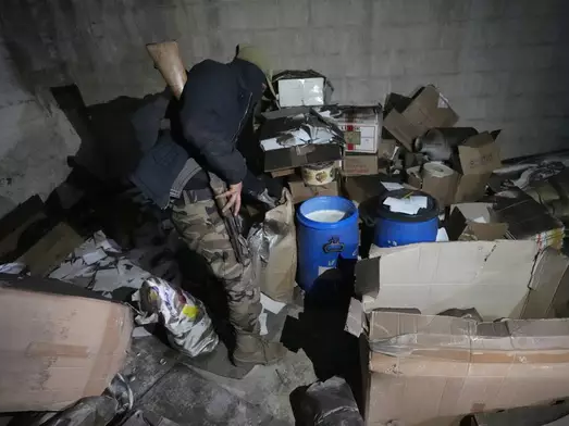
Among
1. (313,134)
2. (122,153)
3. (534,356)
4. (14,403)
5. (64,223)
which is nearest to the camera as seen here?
(534,356)

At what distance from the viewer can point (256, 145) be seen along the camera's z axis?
10.0ft

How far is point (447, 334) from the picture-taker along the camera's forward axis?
1246 mm

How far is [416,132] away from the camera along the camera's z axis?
9.66 feet

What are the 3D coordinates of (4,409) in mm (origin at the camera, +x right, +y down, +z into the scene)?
(-976, 687, 1495)

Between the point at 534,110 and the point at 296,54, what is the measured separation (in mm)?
1833

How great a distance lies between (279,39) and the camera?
2868mm

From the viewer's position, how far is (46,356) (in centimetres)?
151

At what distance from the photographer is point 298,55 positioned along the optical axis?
2919 millimetres

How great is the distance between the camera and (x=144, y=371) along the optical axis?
6.61 feet

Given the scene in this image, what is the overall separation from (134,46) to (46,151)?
1054 mm

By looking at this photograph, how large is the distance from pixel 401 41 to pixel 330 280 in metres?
1.78

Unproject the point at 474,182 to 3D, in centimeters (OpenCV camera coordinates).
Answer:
(124, -20, 262)

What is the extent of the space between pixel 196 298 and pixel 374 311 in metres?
1.20

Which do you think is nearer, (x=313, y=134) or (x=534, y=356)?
(x=534, y=356)

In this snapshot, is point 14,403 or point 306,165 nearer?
point 14,403

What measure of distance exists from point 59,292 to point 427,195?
168cm

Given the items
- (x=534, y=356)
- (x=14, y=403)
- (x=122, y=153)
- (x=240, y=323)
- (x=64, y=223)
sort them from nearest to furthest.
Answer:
(x=534, y=356), (x=14, y=403), (x=240, y=323), (x=64, y=223), (x=122, y=153)

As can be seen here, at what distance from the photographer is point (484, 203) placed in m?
2.32

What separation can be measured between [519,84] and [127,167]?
318cm

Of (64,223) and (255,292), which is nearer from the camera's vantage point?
(255,292)

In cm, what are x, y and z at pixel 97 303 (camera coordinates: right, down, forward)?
(-71, 35, 160)

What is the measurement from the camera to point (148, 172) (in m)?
1.65
